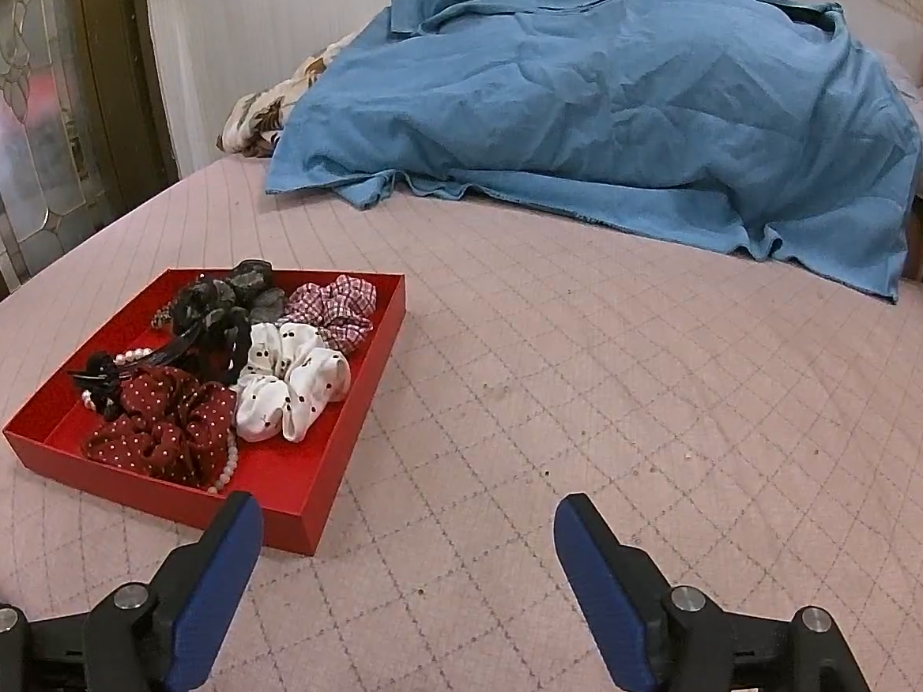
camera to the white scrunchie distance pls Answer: 28.0 cm
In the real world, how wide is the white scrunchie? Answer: 7.1 cm
